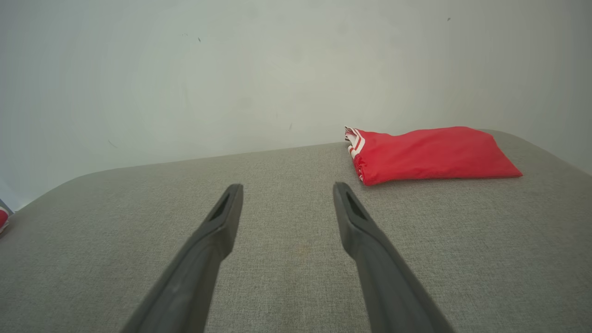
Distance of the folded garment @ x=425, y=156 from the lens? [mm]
Roughly 297 mm
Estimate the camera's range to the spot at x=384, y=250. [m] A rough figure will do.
Roughly 0.07 m
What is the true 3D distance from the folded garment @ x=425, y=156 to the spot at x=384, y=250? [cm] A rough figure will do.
Roughly 27 cm
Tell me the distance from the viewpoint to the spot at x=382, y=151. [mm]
Roughly 309 mm
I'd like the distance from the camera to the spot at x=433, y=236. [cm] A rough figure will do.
Roughly 22 cm
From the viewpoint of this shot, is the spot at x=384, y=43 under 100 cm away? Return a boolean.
True
